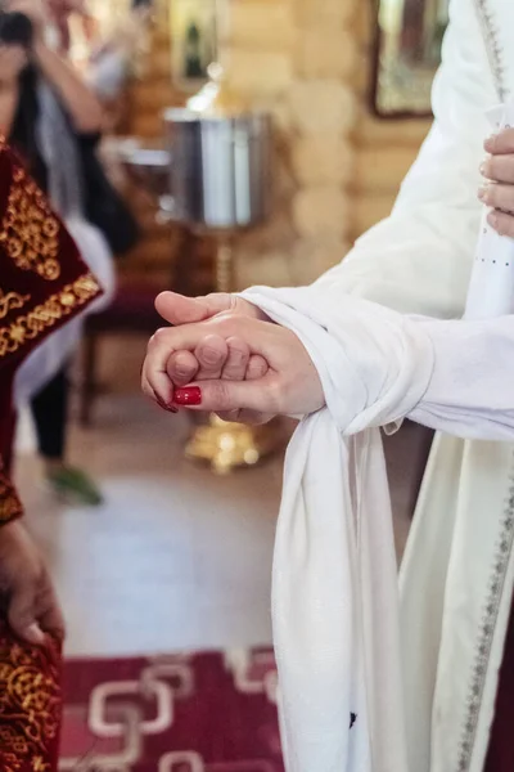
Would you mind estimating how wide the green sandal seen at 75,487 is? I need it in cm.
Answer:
10
